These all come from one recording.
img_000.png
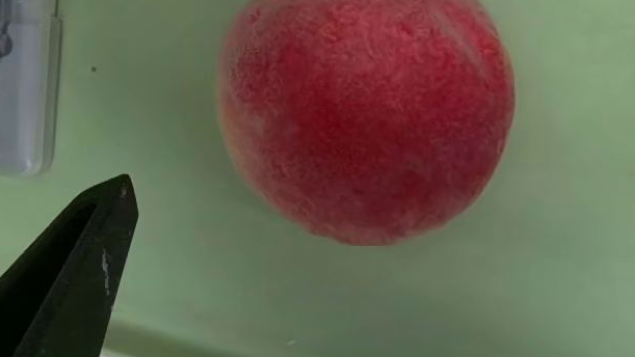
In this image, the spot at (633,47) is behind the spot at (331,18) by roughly 2.4 inches.
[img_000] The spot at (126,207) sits 4.6 inches from the camera.
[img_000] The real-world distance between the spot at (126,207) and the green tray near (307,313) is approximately 4.4 inches.
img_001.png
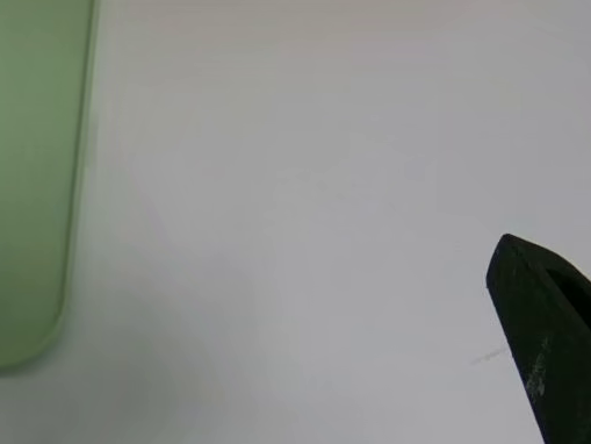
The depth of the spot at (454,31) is 17.0 inches.
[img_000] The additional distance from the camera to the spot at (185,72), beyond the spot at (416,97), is 3.0 inches.
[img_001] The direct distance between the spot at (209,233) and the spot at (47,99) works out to 4.6 inches.
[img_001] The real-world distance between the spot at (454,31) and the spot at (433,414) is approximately 8.0 inches.
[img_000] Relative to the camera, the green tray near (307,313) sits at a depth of 8.5 inches.
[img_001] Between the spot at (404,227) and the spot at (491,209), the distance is 1.7 inches.
